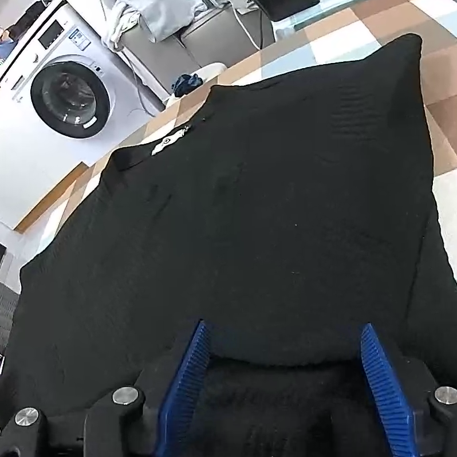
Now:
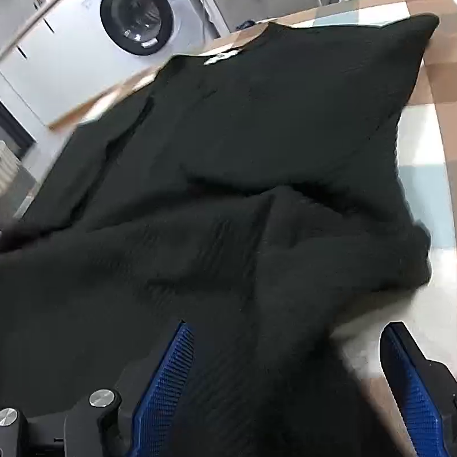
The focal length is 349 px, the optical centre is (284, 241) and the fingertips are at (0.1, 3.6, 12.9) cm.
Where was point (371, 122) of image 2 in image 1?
[408, 220]
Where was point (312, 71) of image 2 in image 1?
[295, 147]
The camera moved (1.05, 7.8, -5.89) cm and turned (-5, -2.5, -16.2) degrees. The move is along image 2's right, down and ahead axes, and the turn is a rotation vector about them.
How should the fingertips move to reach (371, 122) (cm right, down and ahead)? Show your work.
In image 1: (408, 220)
Lens distortion: too large to triangulate
Depth by eye ≈ 23.0 cm
Right of the camera ≈ 6.1 cm
Down from the camera ≈ -8.4 cm
Offset = (right, down, depth) - fingertips = (6.1, -8.4, 23.0) - (0.1, 3.6, 12.9) = (6.0, -12.0, 10.1) cm
Between the fingers? no
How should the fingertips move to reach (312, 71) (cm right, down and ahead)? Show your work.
In image 1: (295, 147)
Lens distortion: too large to triangulate
Depth by eye ≈ 30.8 cm
Right of the camera ≈ 2.7 cm
Down from the camera ≈ -16.4 cm
Offset = (right, down, depth) - fingertips = (2.7, -16.4, 30.8) - (0.1, 3.6, 12.9) = (2.6, -20.0, 17.9) cm
Between the fingers? no
